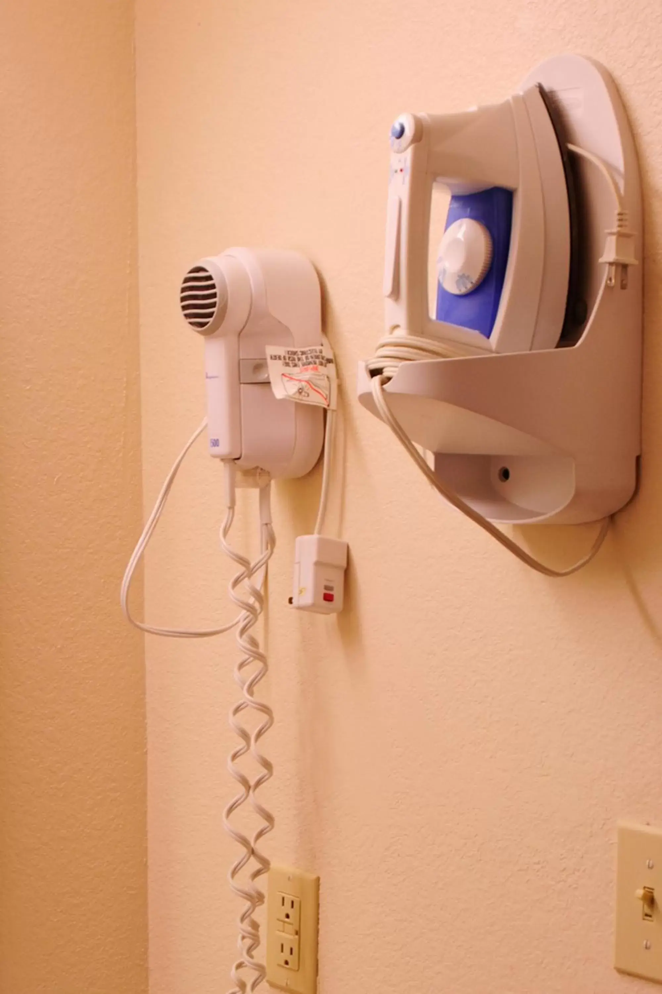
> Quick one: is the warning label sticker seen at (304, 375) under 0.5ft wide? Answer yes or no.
Yes
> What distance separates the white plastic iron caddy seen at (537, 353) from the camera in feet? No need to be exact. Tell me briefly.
Maybe 4ft.
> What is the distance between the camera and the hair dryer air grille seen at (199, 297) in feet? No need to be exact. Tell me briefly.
4ft or so.
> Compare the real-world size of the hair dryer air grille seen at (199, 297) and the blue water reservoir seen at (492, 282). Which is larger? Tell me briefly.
The blue water reservoir is larger.
